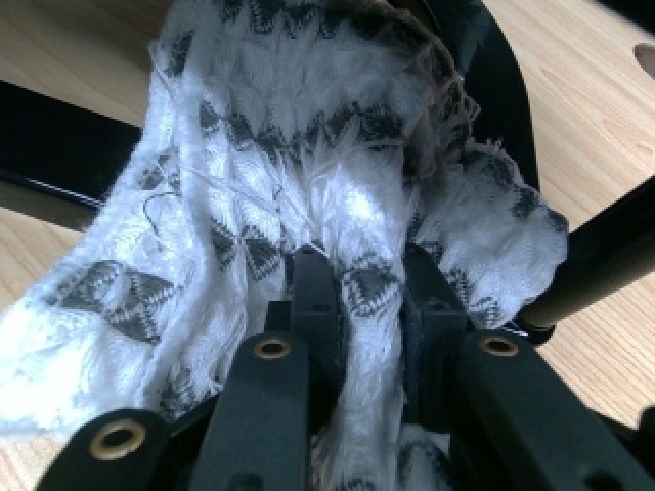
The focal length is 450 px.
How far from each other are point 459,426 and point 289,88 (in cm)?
8.0

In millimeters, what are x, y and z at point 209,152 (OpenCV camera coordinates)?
(-26, -21, 99)

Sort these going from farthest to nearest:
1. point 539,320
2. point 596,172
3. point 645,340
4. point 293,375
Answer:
point 596,172, point 645,340, point 539,320, point 293,375

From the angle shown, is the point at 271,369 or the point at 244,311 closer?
the point at 271,369

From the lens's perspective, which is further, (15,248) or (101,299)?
(15,248)

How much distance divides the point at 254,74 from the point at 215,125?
0.017 meters

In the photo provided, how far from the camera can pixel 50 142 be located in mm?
94

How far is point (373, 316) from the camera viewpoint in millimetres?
81

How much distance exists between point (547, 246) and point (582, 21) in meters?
0.240

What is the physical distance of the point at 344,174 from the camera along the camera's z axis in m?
0.094

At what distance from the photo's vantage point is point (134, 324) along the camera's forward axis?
0.264 ft

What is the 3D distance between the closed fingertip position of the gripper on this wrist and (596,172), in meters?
0.138

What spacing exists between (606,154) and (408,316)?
17.2 centimetres

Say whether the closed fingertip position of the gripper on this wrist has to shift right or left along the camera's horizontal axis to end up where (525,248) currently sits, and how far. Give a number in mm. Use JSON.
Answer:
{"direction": "right", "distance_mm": 36}

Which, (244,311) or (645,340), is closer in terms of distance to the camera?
(244,311)

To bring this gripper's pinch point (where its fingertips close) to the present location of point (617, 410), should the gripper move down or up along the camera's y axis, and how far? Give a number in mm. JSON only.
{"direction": "down", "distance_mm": 40}

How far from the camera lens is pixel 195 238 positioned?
9.1cm

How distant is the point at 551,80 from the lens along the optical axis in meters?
0.219

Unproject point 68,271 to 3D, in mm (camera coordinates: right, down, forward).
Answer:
(-49, 5, 83)

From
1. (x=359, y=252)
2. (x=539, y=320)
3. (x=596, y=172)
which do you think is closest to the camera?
(x=359, y=252)

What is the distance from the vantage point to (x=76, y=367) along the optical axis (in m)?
0.074

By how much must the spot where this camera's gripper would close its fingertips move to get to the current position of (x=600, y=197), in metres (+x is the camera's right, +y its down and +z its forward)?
(0.104, -0.028, 0.070)

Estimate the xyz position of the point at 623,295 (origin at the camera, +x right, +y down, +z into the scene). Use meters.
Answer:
(0.104, 0.018, 0.157)

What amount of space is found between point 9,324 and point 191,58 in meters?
0.066

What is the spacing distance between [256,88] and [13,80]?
7.7 cm

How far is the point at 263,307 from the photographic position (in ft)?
0.300

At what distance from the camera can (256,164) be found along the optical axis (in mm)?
100
